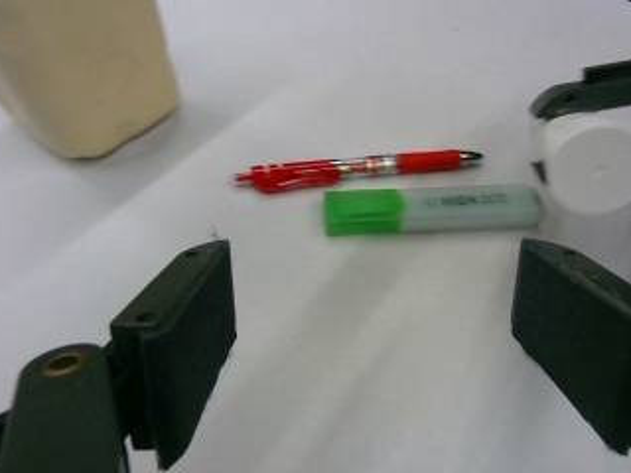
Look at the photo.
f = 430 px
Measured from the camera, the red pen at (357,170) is 24.7 cm away.
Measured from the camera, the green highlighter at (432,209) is 22.3 cm away.
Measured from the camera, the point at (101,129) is 23.9 cm away.
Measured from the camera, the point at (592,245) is 22.7 cm away.
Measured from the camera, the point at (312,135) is 27.3 cm away.
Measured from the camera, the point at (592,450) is 16.8 cm away.
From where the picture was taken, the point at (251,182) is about 24.4 cm away.
